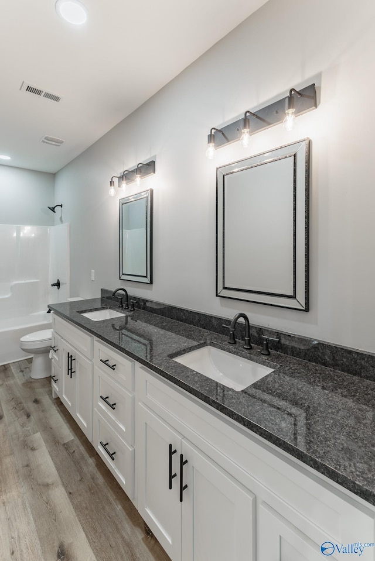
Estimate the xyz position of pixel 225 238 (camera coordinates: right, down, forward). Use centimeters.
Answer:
(22, -24, 155)

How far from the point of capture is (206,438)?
93cm

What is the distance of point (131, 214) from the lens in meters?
2.37

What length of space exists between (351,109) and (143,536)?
83.3 inches

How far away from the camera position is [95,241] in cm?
304

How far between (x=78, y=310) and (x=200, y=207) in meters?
1.30

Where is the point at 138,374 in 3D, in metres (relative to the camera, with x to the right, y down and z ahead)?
(-0.23, 0.44, 1.28)

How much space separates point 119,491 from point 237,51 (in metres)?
2.56

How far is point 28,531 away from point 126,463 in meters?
0.55

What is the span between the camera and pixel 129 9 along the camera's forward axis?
1381 mm

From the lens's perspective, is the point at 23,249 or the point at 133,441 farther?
the point at 23,249

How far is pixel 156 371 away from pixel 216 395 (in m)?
0.33

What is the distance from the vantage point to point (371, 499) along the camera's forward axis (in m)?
0.53

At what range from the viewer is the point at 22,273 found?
386cm

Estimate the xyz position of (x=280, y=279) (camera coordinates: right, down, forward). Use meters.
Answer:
(0.45, -0.01, 1.31)

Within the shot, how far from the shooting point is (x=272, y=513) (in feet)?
2.37

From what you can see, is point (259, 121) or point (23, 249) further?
point (23, 249)

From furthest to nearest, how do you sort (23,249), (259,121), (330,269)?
(23,249), (259,121), (330,269)

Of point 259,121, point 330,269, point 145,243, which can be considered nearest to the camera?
point 330,269

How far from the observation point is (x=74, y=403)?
2029mm

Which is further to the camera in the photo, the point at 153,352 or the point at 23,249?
the point at 23,249

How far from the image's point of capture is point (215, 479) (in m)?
0.88

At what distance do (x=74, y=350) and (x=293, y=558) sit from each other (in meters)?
1.70
